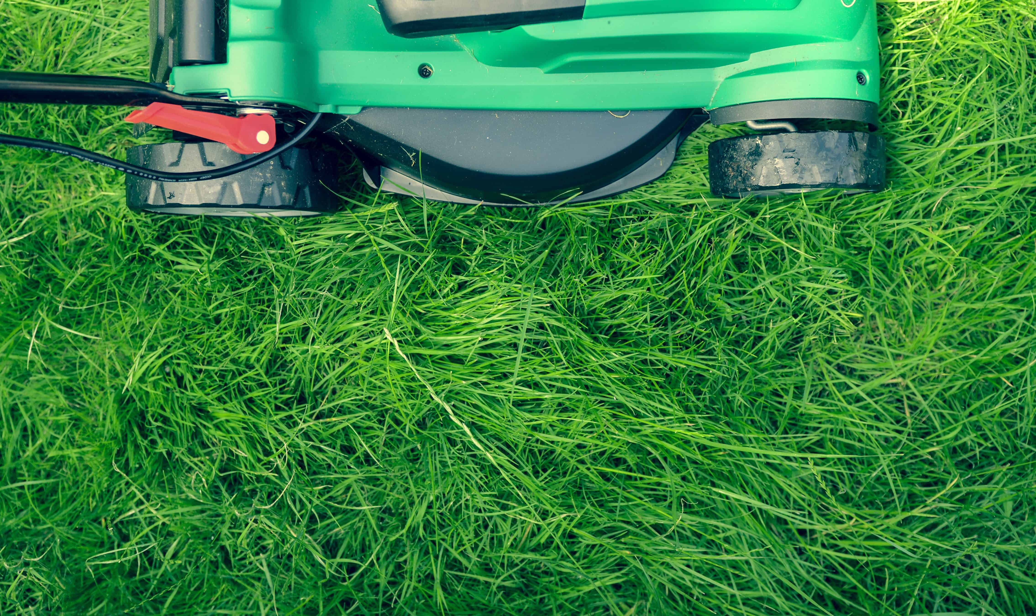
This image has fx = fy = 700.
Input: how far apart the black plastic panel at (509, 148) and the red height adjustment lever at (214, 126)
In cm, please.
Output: 23.5
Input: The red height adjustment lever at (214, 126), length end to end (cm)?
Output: 11.5
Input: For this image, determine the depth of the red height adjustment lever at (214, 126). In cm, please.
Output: 54.5
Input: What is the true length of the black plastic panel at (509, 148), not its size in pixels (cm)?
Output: 32.3
